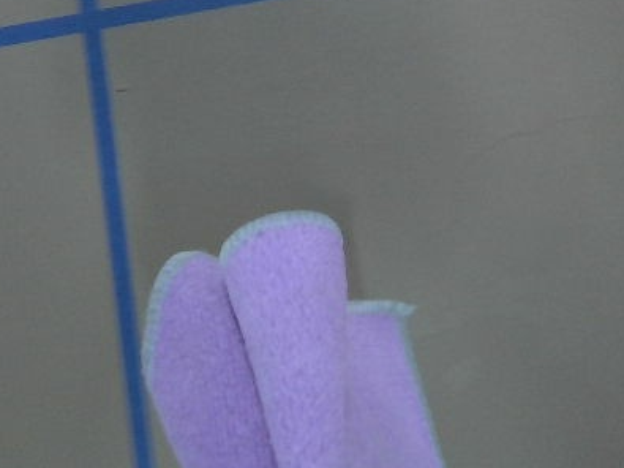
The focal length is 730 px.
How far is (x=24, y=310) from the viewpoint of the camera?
1.252ft

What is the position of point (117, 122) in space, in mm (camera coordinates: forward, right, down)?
(373, -102, -58)

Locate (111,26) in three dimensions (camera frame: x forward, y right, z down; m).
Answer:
(0.370, -0.105, -0.109)

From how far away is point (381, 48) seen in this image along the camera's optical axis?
14.47 inches

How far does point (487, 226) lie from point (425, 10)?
4.43 inches

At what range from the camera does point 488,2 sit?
1.196 feet

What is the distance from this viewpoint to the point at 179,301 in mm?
221

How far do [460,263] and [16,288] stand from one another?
23.2 centimetres

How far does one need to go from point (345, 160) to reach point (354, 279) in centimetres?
6.1

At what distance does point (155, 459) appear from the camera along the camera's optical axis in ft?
1.264

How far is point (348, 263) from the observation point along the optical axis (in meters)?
0.377

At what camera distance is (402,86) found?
0.369m

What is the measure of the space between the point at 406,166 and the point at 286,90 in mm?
72

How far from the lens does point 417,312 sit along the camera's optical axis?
0.377 meters

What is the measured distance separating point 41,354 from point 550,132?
28.6cm

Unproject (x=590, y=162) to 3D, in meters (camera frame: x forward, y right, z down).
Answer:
(0.369, 0.136, -0.036)

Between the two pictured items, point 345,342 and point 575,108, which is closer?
point 345,342

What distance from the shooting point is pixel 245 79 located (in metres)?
0.370

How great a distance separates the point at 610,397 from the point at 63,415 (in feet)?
0.914

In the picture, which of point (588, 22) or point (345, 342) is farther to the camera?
point (588, 22)

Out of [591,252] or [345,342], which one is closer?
[345,342]
